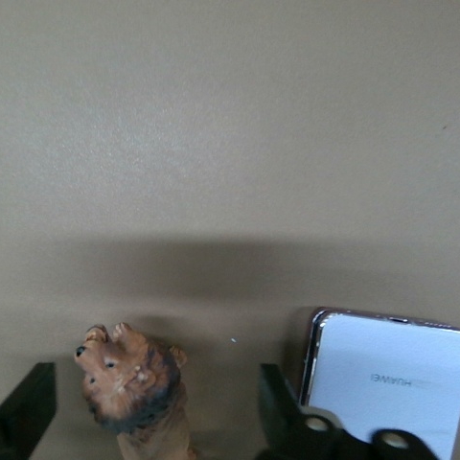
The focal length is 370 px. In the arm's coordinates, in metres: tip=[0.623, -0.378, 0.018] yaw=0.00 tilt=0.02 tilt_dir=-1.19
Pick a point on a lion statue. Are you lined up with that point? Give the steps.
Lion statue: pixel (134, 393)
Where the gripper would land: (157, 374)
Gap right in the image ≈ -0.006 m
Gap up in the image ≈ 0.012 m, ignoring height (the point only appears below the landing spot because of the viewpoint)
Image right, in the arm's axes = (cos(yaw), sin(yaw)) = (cos(0.00), sin(0.00)) = (1.000, 0.000)
Image up, in the arm's axes = (-sin(yaw), cos(yaw)) = (0.000, 1.000)
Move = gap right * image right + gap up * image up = -0.006 * (1.000, 0.000) + 0.012 * (0.000, 1.000) = (-0.006, 0.012) m
Goal = tip + move = (0.623, -0.378) + (-0.006, 0.012) = (0.617, -0.366) m
Distance to move = sqrt((-0.006)^2 + 0.012^2) = 0.013 m
Lined up (within 0.02 m)? 0.013 < 0.02, so yes
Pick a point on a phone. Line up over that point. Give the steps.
Phone: pixel (383, 371)
Where the gripper would land: (157, 374)
Gap right in the image ≈ 0.112 m
Gap up in the image ≈ -0.012 m
Image right, in the arm's axes = (cos(yaw), sin(yaw)) = (cos(0.00), sin(0.00)) = (1.000, 0.000)
Image up, in the arm's axes = (-sin(yaw), cos(yaw)) = (0.000, 1.000)
Move = gap right * image right + gap up * image up = 0.112 * (1.000, 0.000) + (-0.012) * (0.000, 1.000) = (0.112, -0.012) m
Goal = tip + move = (0.623, -0.378) + (0.112, -0.012) = (0.735, -0.390) m
Distance to move = sqrt(0.112^2 + (-0.012)^2) = 0.113 m
Lined up before the move (within 0.02 m)? 0.113 >= 0.02, so no
